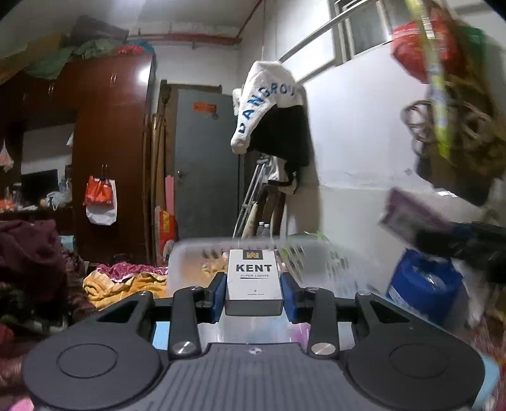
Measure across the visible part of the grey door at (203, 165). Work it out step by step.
Actual span ≈ 81.6 cm
Opposite edges: (173, 165), (243, 165)
Span in pixels = 243 − 173 = 70 px
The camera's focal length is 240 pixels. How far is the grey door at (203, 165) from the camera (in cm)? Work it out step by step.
Distance = focal length × actual span ÷ span in pixels = 240 × 81.6 ÷ 70 = 279.8 cm
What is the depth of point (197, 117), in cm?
243.4
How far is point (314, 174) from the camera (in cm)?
135.4
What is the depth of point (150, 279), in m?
1.055
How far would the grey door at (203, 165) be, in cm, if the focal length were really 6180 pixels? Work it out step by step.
Distance = focal length × actual span ÷ span in pixels = 6180 × 81.6 ÷ 70 = 7204.1 cm
